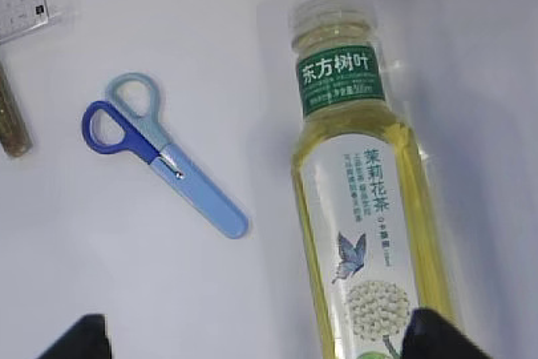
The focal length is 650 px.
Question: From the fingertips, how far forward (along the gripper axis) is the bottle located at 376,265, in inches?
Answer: That'd be 5.6 in.

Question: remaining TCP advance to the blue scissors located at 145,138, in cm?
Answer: I'd say 26.2 cm.

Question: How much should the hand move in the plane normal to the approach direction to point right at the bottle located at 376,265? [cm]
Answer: Shift 5.6 cm right and 7.2 cm down.

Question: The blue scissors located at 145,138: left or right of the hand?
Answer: Left, as far as I can tell.

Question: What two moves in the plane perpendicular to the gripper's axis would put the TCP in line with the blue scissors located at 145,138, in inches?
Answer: Shift 2.3 in left and 2.2 in down.

